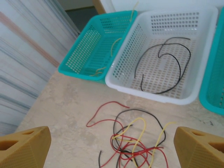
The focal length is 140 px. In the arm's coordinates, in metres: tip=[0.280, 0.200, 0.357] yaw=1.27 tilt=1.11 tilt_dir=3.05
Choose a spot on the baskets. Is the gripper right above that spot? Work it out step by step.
Baskets: at (150, 93)
Spot straight below the gripper: (164, 165)
Error right in the picture: about 0.007 m, after correcting for the viewing angle (in raw pixels, the point is left of the landing spot)
Error up in the picture: about 0.154 m
Picture right, in the arm's axes = (cos(yaw), sin(yaw)) = (cos(1.27), sin(1.27)) = (0.296, 0.955)
Picture up, in the arm's axes = (-sin(yaw), cos(yaw)) = (-0.955, 0.296)
Move = error right * picture right + error up * picture up = 0.007 * (0.296, 0.955) + 0.154 * (-0.955, 0.296) = (-0.145, 0.052) m
Target = tip + move = (0.280, 0.200) + (-0.145, 0.052) = (0.135, 0.252) m
Distance to move = sqrt((-0.145)^2 + 0.052^2) = 0.154 m
Lined up (within 0.02 m)? 0.154 >= 0.02, so no
